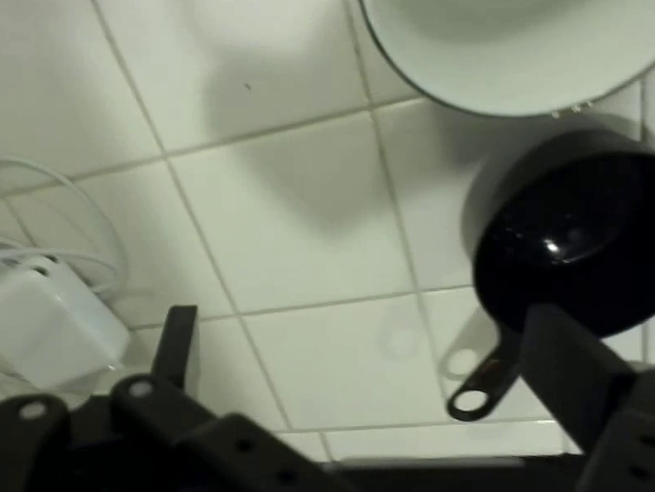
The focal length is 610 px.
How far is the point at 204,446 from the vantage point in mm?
89

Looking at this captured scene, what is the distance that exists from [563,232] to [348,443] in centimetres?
21.7

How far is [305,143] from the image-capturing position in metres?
0.310

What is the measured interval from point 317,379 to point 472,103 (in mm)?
264

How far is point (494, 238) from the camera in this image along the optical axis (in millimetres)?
317

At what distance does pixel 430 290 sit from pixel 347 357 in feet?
0.248

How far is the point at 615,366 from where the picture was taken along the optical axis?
0.439ft

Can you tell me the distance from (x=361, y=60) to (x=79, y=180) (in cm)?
17.5

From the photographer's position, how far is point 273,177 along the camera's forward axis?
1.062 feet

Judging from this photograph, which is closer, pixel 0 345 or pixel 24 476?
pixel 24 476

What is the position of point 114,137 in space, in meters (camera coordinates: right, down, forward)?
(-0.116, -0.059, 0.320)

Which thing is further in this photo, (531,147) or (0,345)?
(0,345)

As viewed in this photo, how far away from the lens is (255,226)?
0.343 metres

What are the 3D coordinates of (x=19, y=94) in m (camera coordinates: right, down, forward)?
(-0.166, -0.082, 0.310)

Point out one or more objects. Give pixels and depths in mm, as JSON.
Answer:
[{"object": "black measuring cup", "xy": [595, 238], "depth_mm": 316}, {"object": "white charger", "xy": [44, 326], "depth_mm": 349}]

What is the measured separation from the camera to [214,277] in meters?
0.368

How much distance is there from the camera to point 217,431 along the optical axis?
93 millimetres

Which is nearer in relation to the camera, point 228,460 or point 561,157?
point 228,460
